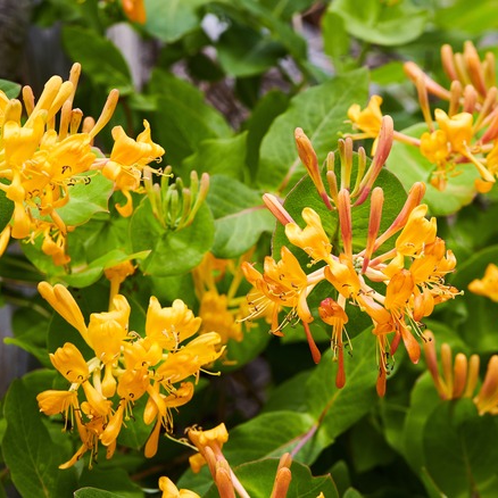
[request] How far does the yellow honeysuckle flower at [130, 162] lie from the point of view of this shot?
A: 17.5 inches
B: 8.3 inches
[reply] A: 17.5 inches
